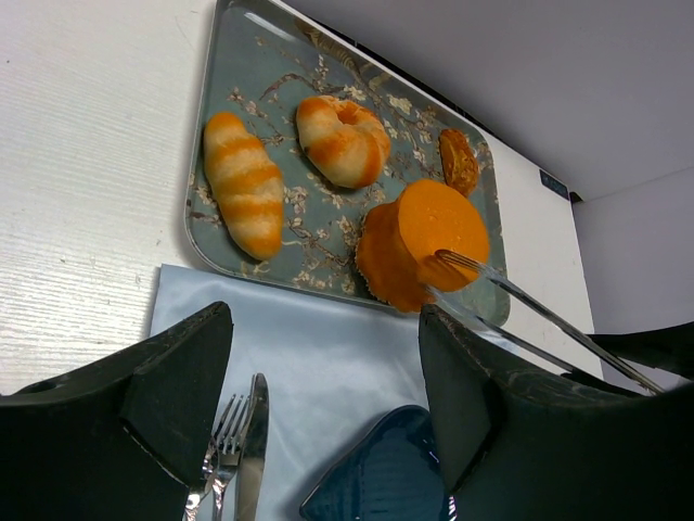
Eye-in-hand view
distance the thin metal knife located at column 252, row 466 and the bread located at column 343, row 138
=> 0.300 metres.
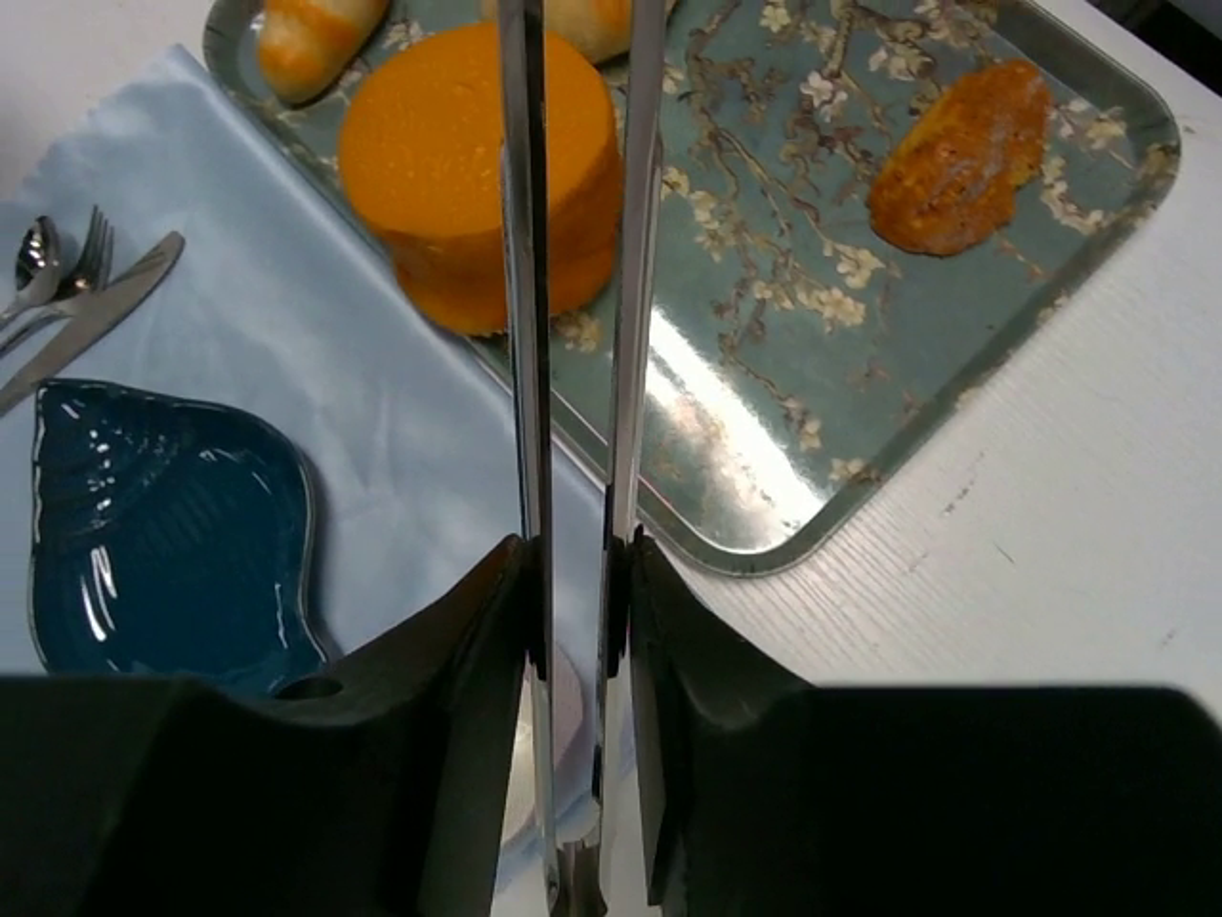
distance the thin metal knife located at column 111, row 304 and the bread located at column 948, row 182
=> 0.440 metres.
